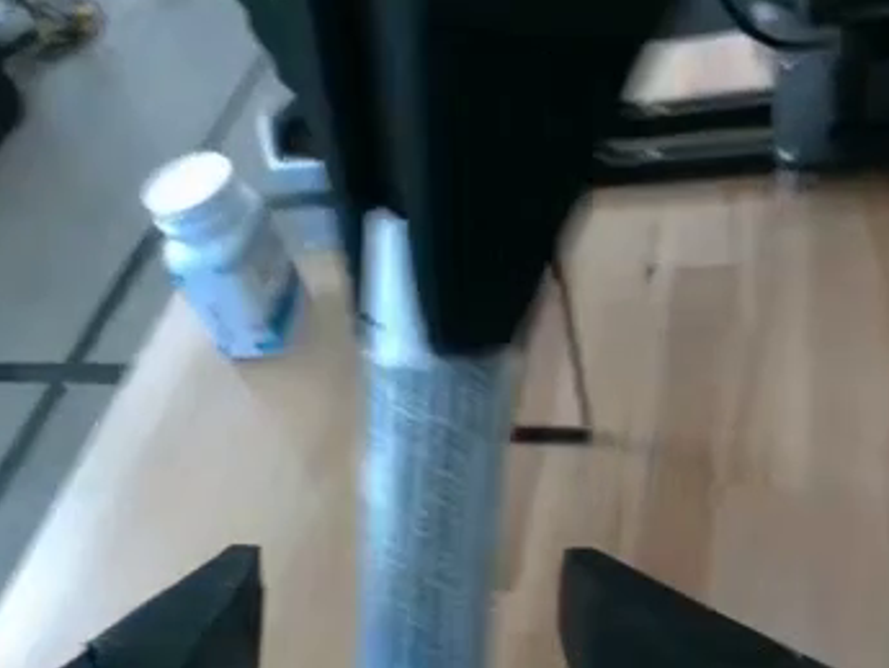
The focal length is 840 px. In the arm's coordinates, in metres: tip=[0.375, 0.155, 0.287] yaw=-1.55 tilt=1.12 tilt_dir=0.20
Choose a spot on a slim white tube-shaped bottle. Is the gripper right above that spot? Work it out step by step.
Slim white tube-shaped bottle: at (439, 398)
Where the gripper would land: (428, 589)
Gap right in the picture ≈ 0.008 m
Gap up in the picture ≈ 0.014 m
Picture right, in the arm's axes = (cos(yaw), sin(yaw)) = (cos(-1.55), sin(-1.55)) = (0.021, -1.000)
Picture up, in the arm's axes = (-sin(yaw), cos(yaw)) = (1.000, 0.021)
Move = gap right · picture right + gap up · picture up = 0.008 · (0.021, -1.000) + 0.014 · (1.000, 0.021) = (0.014, -0.008) m
Goal = tip + move = (0.375, 0.155) + (0.014, -0.008) = (0.389, 0.147) m
Distance to move = √(0.014² + (-0.008)²) = 0.016 m
Lined up (within 0.02 m)? 0.016 < 0.02, so yes
